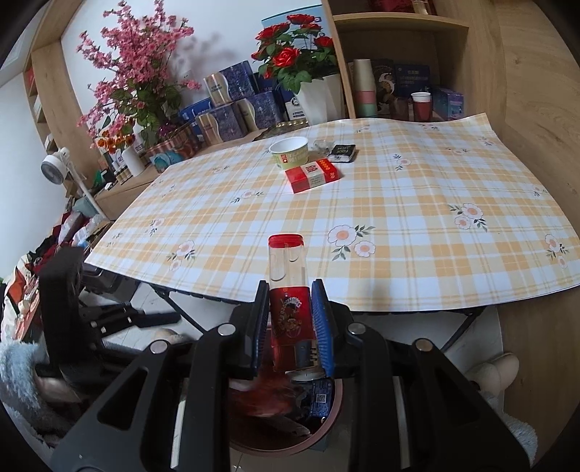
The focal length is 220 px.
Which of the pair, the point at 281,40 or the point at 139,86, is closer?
the point at 281,40

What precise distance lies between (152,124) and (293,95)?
32.09 inches

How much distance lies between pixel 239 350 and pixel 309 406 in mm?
406

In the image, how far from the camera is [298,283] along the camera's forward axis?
0.411 ft

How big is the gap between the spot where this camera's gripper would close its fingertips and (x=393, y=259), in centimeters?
16.8

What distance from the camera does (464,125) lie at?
18.36 inches

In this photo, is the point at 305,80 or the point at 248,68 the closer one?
the point at 305,80

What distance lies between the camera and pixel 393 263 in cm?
24.2

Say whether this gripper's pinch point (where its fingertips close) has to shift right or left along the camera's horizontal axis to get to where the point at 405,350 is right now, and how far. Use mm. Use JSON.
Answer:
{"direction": "right", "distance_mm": 43}

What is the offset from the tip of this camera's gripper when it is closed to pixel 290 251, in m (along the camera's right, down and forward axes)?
(-0.001, -0.025, 0.010)

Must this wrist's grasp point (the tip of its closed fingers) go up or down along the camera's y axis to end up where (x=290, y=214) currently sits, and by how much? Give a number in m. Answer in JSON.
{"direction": "up", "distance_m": 0.067}

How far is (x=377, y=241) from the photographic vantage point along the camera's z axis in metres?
0.271

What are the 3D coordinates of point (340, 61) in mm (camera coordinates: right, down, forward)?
(139, -477, 476)

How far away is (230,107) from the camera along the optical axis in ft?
2.677

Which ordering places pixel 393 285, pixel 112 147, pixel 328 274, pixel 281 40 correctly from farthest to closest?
pixel 112 147 → pixel 281 40 → pixel 328 274 → pixel 393 285

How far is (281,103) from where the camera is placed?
85.0 cm

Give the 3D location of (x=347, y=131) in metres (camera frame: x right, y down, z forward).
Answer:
(0.159, -0.284, 0.572)

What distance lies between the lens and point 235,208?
1.372 ft

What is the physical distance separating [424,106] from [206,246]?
0.717 m

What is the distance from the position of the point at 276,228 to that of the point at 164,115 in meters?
1.172

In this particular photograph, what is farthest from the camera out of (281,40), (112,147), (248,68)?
(112,147)

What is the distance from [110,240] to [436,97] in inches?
47.88

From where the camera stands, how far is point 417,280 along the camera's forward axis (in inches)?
8.46

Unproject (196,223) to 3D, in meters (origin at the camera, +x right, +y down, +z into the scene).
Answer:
(-0.188, -0.018, 0.419)

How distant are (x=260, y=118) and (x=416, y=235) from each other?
2.789 ft

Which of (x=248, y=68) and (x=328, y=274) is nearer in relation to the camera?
(x=328, y=274)

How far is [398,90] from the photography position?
26.44 inches
